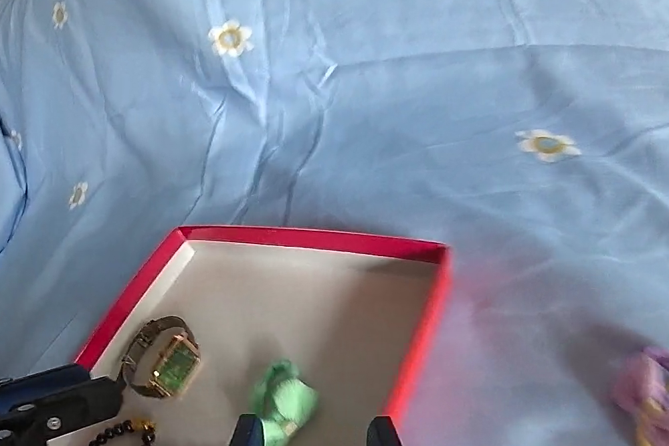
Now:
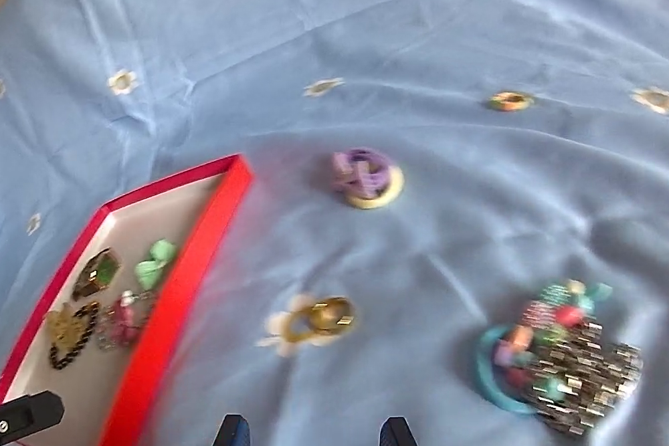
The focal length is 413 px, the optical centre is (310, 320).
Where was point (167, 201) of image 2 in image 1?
[288, 261]
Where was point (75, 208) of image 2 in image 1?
[136, 195]
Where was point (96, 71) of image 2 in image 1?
[194, 15]
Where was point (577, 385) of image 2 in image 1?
out of view
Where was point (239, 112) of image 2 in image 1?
[409, 134]
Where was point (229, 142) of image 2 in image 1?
[403, 191]
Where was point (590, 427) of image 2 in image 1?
out of view
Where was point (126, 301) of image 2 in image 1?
out of view
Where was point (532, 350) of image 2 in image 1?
out of view
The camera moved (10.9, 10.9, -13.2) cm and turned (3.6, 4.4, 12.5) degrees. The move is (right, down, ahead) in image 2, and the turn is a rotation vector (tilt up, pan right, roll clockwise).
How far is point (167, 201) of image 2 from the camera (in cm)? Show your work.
Same point in image 1: (288, 261)
Lens distortion: too large to triangulate
Depth by eye ~ 40.1 cm
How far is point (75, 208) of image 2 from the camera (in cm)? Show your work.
Same point in image 1: (136, 195)
Lens distortion: too large to triangulate
Depth by eye ~ 57.2 cm
